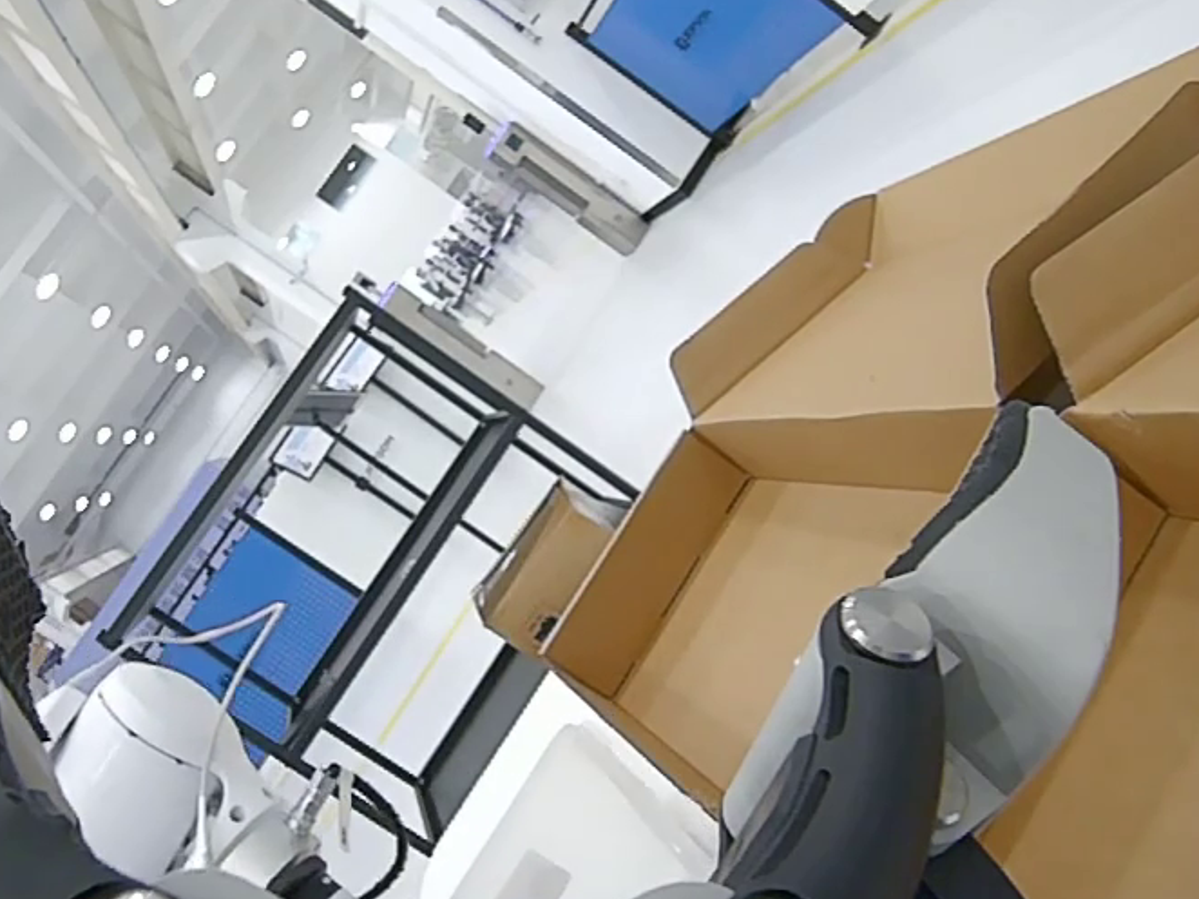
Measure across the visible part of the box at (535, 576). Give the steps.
Real size ≈ 29.1 cm
Opposite edges: (499, 632), (587, 497)
Size in pixels = √((587 − 499)² + (632 − 497)²) = 161 px
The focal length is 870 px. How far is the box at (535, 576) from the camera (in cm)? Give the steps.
Distance from the camera = focal length × real size ÷ size in pixels = 870 × 29.1 ÷ 161 = 157.2 cm
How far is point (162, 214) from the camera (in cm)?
511.0
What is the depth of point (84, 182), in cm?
502.4
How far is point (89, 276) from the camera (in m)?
5.29
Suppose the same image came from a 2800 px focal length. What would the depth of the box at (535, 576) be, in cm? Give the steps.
Distance from the camera = focal length × real size ÷ size in pixels = 2800 × 29.1 ÷ 161 = 506.1 cm
